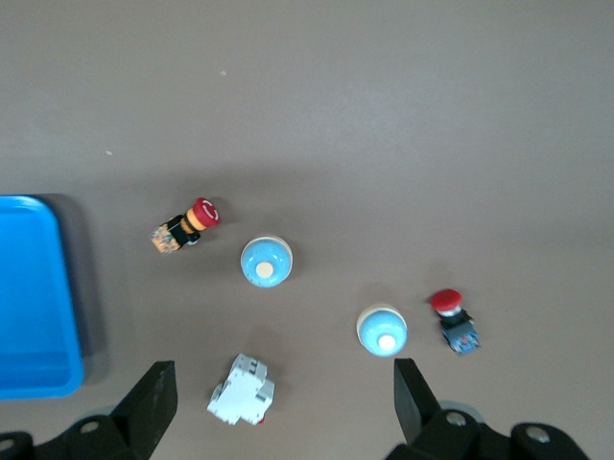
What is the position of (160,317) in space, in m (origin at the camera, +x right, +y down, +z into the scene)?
(-0.197, 0.114, 0.490)

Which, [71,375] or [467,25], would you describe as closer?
[467,25]

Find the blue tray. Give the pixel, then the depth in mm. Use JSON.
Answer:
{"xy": [34, 298], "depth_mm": 481}

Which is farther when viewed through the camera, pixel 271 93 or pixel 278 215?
pixel 278 215

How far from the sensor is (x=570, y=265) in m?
0.47

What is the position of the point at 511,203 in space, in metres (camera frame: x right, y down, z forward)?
(0.250, -0.034, 0.455)

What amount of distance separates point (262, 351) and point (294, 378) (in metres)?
0.06

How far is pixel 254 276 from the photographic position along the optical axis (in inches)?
17.33

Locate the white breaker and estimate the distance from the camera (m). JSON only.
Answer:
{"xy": [242, 391], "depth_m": 0.475}

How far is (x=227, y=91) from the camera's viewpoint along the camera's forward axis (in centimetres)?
42.8

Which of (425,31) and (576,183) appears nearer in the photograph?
(425,31)

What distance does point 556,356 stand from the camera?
500mm

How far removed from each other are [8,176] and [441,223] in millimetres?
536

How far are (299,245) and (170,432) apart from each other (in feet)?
1.10

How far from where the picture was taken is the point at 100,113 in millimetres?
434

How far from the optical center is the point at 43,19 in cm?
41.2

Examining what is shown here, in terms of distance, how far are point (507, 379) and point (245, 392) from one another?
357 mm

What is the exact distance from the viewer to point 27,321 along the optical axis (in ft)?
1.60

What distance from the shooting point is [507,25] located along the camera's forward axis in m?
0.41
